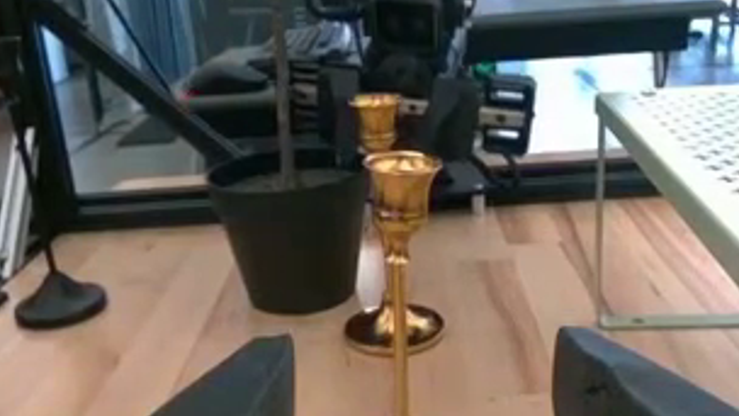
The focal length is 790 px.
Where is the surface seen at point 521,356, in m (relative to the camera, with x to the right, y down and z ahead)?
(0.094, 0.092, 0.486)

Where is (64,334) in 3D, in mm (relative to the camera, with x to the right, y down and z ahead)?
(-221, 91, 561)

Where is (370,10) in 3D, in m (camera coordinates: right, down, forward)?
(0.001, -0.135, 0.542)

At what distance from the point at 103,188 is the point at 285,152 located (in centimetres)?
35.8

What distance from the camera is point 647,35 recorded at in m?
1.03

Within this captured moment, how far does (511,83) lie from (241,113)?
57.3cm

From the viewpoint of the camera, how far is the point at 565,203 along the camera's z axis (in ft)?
2.45

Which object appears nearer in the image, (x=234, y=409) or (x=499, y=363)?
(x=234, y=409)

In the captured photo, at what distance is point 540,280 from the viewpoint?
0.59 metres

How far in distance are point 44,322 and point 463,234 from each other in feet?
1.14

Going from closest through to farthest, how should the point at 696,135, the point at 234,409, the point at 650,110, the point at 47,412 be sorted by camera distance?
the point at 234,409
the point at 696,135
the point at 650,110
the point at 47,412

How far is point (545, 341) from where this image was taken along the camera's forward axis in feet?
1.65

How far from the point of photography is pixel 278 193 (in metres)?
0.54

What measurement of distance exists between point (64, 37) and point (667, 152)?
0.57 m

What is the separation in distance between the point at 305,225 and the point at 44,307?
219 millimetres

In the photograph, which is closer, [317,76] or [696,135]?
[696,135]

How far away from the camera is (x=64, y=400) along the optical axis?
1.552 feet

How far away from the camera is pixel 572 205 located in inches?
29.06

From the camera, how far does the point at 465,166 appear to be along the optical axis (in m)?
0.77

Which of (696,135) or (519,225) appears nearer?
(696,135)

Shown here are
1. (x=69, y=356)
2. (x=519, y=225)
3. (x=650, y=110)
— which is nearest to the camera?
(x=650, y=110)

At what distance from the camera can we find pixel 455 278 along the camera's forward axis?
0.60 metres

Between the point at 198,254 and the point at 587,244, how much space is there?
13.16 inches
